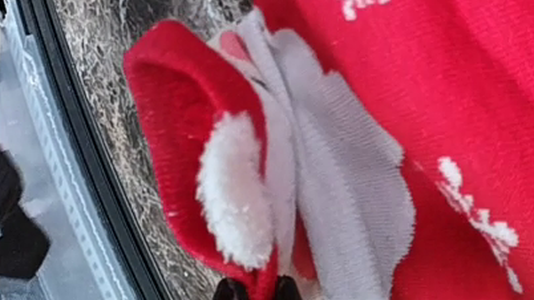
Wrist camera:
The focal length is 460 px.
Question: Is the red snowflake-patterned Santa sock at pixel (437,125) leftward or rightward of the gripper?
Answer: right

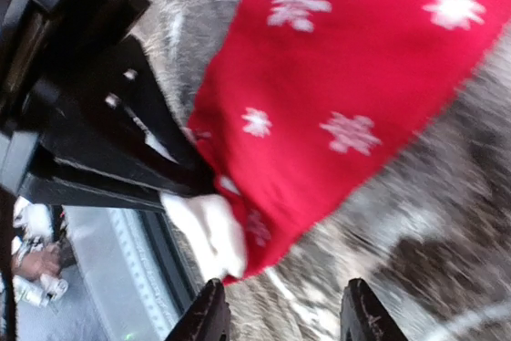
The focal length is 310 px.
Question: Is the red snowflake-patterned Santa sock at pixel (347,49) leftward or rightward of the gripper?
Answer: right

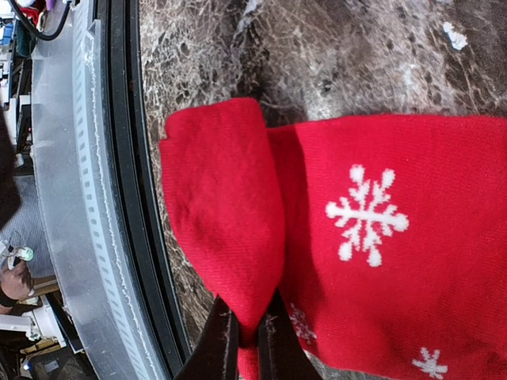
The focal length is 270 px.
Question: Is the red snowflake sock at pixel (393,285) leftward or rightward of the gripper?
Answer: right

